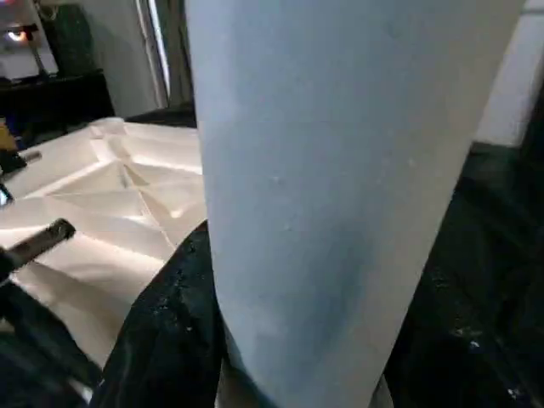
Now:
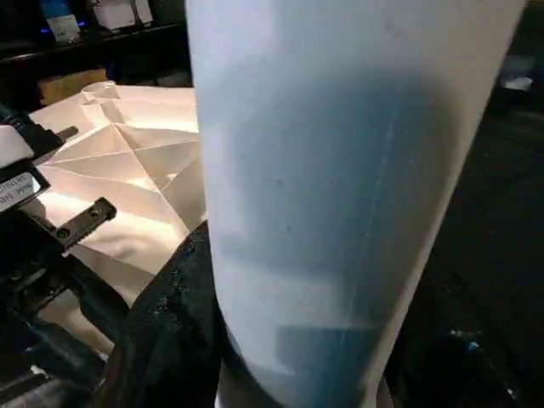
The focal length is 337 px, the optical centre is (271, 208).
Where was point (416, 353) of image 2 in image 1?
on the gripper
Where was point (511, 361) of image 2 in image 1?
on the gripper
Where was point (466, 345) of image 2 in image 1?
on the gripper
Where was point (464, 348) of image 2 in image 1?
on the gripper
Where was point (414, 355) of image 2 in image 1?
on the gripper
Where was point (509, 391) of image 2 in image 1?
on the gripper
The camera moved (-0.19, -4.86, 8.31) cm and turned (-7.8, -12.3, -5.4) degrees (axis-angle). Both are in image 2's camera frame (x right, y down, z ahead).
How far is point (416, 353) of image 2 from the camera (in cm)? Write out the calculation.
In image 1: it moves with the camera, so can't triangulate
Estimated depth ≈ 6.8 cm
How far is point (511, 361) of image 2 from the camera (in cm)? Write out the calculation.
In image 1: it moves with the camera, so can't triangulate
Estimated depth ≈ 5.7 cm
